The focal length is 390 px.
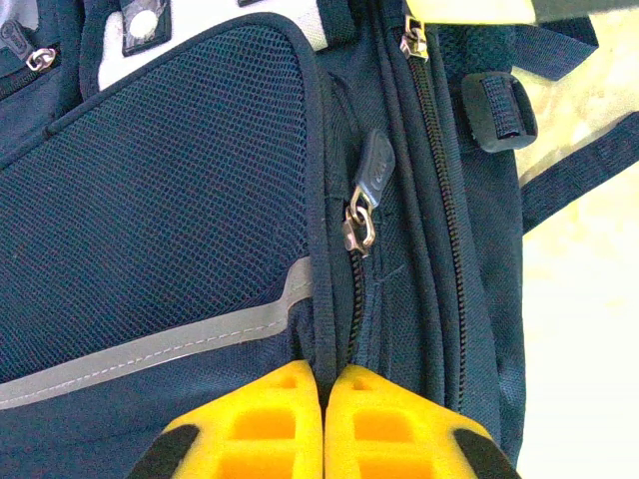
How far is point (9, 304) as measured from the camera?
157 millimetres

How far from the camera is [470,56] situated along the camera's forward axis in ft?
0.529

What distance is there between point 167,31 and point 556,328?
255mm

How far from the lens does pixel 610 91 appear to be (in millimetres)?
244

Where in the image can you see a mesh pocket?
[180, 200]

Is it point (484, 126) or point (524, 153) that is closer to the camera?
point (484, 126)

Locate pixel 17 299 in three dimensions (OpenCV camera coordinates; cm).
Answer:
(-12.1, 2.4, 15.6)

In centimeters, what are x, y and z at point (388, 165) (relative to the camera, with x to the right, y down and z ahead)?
(2.0, -2.2, 11.6)

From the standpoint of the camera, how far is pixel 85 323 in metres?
0.140

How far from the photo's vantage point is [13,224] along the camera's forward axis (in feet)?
0.532

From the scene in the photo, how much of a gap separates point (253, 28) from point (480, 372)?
0.434 ft

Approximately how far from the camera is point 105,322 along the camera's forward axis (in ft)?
0.446

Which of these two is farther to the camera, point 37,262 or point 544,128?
point 544,128

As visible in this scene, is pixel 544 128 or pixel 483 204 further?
pixel 544 128

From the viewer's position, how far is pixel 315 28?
146mm

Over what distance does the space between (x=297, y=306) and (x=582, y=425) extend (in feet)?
0.695

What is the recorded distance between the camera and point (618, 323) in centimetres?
22.3

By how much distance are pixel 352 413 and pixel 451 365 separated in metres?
0.056
